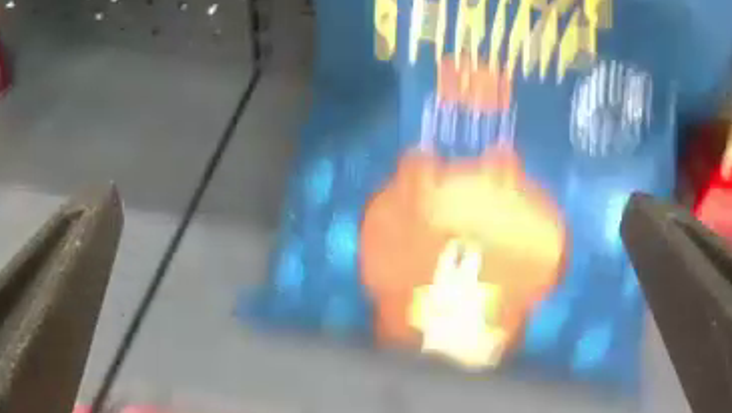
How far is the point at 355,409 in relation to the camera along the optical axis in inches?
12.06

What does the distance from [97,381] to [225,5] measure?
26.4 cm

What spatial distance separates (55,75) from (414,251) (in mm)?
307

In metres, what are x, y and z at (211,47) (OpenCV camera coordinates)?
(-0.111, -0.114, 0.463)

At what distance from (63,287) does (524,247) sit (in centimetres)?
20.9

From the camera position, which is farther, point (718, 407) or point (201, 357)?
point (201, 357)

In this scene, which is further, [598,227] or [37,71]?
[37,71]

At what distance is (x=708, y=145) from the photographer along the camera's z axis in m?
0.399

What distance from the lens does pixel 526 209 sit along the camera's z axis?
0.265 meters

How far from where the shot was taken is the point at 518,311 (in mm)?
285

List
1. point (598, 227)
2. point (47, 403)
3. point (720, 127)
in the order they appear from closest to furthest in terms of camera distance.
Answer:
point (47, 403)
point (598, 227)
point (720, 127)

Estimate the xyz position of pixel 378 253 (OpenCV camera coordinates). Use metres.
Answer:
(0.005, 0.021, 0.280)

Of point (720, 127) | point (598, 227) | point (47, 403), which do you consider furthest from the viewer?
point (720, 127)

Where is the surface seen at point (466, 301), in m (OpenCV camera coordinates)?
(0.044, 0.043, 0.286)

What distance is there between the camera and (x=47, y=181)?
14.61 inches

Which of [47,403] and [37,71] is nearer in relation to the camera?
[47,403]

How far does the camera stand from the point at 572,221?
0.266 metres

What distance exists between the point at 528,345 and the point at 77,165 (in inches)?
10.90

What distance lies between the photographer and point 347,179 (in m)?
0.274

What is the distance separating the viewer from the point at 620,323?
29.0 centimetres

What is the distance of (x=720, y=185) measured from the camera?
0.394 m

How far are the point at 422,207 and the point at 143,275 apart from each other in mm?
170

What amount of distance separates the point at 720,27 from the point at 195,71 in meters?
0.320
